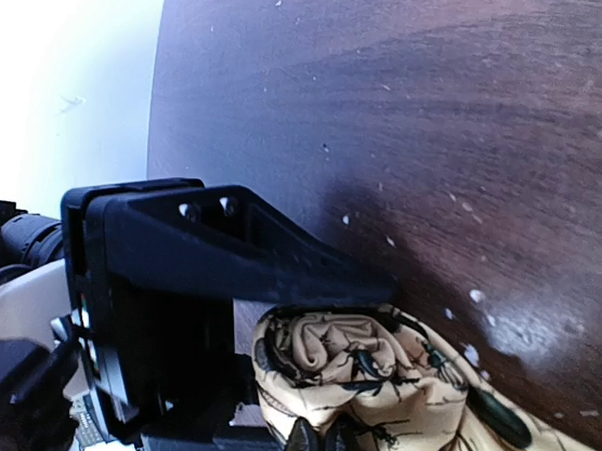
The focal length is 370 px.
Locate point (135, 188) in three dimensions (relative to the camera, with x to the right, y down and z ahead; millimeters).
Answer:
(-58, -13, 119)

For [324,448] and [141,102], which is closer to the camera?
[324,448]

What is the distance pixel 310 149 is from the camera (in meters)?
0.141

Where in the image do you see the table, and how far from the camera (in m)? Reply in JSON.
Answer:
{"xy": [453, 141], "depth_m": 0.084}

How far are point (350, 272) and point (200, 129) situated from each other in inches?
8.81

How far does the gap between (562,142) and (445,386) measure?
0.060 metres

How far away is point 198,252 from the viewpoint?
0.091m

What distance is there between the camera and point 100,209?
9.4 cm

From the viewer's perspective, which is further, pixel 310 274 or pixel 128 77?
pixel 128 77

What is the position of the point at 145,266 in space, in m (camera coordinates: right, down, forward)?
(-0.042, 0.011, 0.092)

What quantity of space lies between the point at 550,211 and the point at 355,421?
0.217 feet

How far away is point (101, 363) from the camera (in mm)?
106

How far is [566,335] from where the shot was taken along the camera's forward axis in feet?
0.194

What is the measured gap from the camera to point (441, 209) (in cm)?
8.9

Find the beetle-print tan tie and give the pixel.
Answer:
(420, 401)

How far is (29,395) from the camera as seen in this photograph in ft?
0.236

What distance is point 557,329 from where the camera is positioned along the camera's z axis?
61 mm

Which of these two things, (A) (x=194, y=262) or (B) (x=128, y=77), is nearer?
(A) (x=194, y=262)

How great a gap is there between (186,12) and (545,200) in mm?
403
